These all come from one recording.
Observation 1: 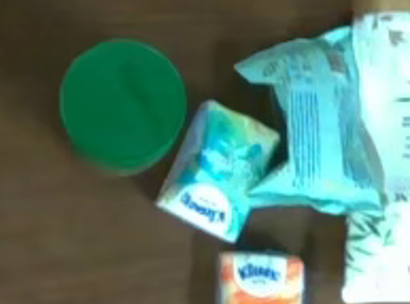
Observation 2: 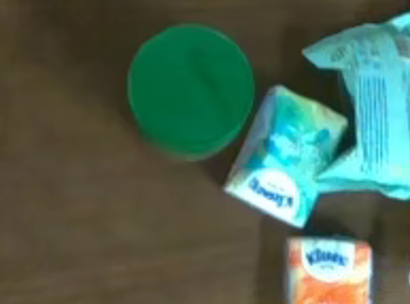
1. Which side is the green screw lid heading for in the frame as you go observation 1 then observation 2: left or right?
right
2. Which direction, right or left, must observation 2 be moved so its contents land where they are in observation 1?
left
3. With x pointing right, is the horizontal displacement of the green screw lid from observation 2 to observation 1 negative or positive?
negative
